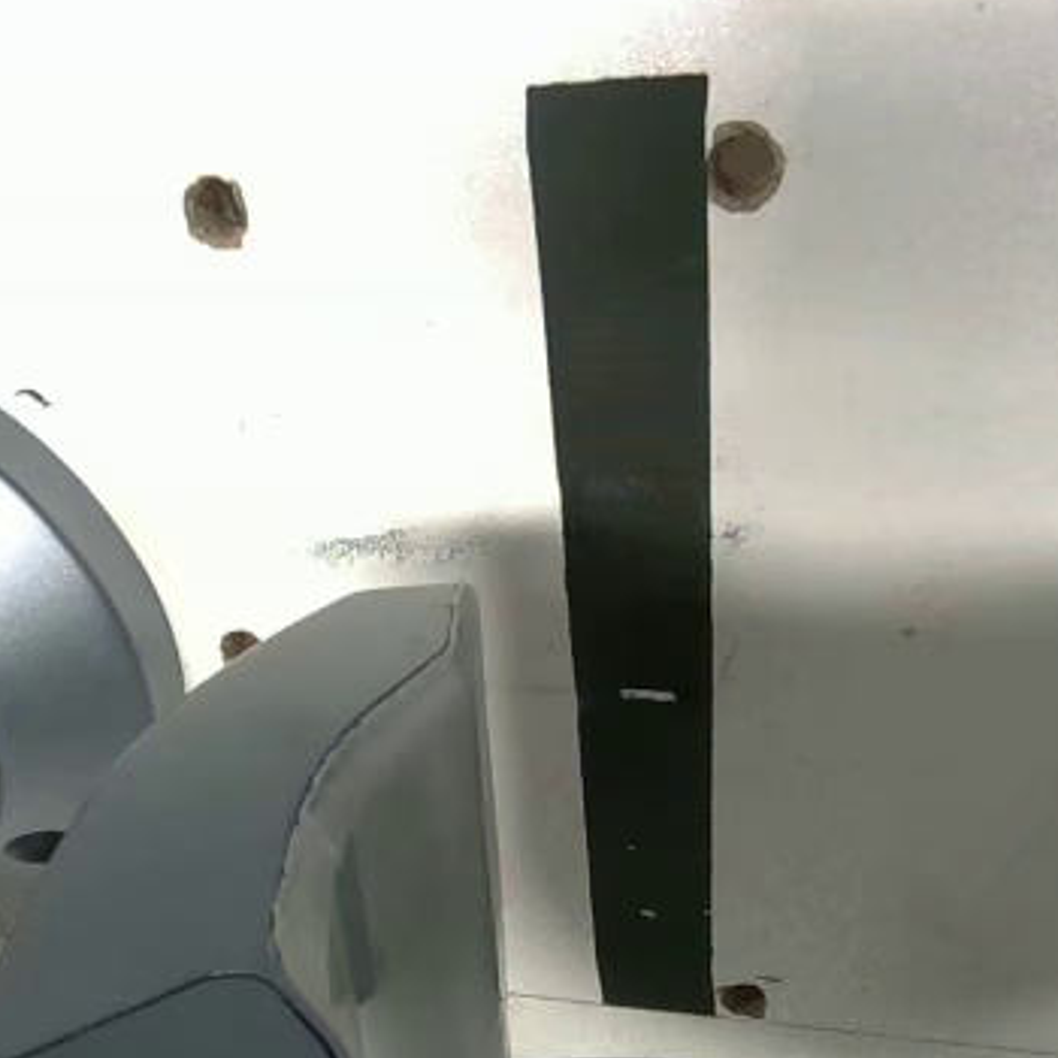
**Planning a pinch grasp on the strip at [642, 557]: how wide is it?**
0.8 in.

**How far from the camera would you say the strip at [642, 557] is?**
6.3 in.

